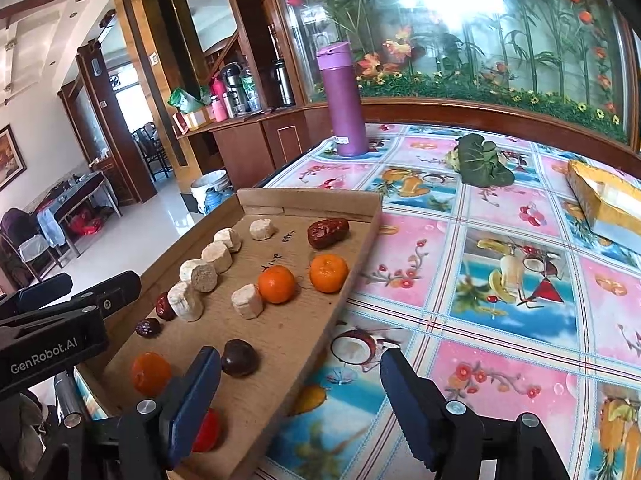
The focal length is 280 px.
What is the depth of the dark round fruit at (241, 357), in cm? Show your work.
True size: about 2.7 cm
Edge pixels: (241, 339), (241, 378)
Size in pixels = 378 - 339 = 39 px
Depth = focal length * true size / size in pixels = 280 * 2.7 / 39 = 19.4 cm
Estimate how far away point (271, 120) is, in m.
1.32
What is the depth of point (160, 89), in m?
1.52
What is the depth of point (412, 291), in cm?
21.6
